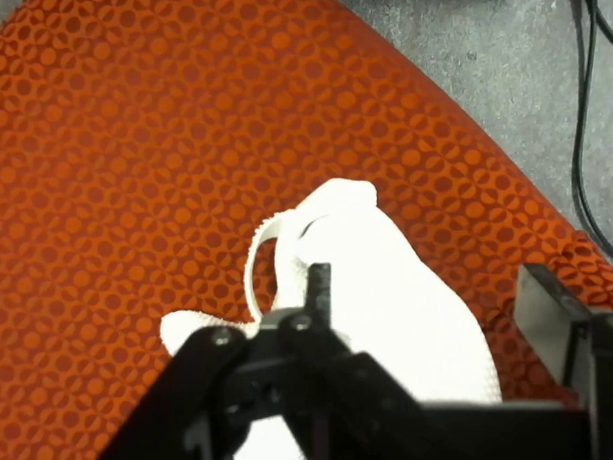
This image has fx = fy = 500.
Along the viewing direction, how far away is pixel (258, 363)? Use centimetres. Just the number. 11.5
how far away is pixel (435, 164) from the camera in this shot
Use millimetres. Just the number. 365
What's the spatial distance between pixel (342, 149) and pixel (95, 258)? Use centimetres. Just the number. 20.9
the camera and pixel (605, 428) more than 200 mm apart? nope
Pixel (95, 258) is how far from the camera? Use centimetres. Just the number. 40.0
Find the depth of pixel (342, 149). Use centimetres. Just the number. 37.8
